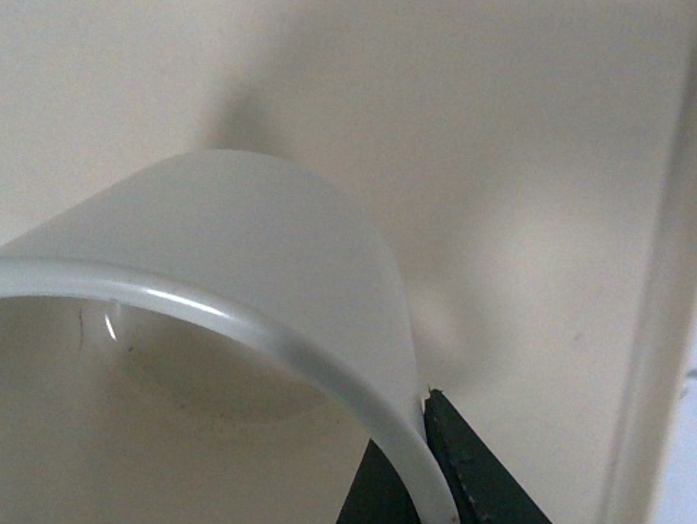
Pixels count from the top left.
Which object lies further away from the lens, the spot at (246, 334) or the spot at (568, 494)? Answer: spot at (568, 494)
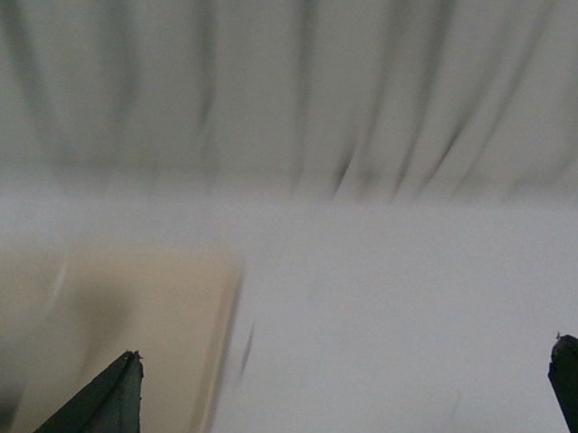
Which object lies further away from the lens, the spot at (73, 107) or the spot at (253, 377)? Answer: spot at (73, 107)
